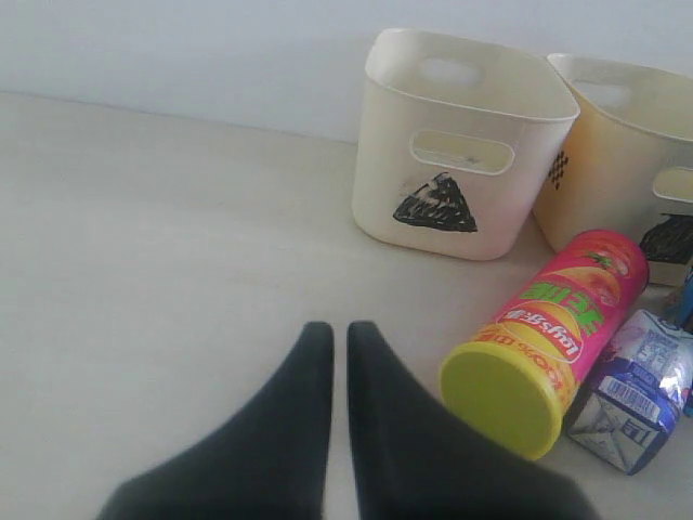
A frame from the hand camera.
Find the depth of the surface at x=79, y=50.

62.4cm

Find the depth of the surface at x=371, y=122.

43.5cm

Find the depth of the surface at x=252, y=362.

35.0cm

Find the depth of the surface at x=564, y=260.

39.3cm

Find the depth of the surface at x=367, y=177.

46.2cm

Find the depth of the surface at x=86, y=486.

26.8cm

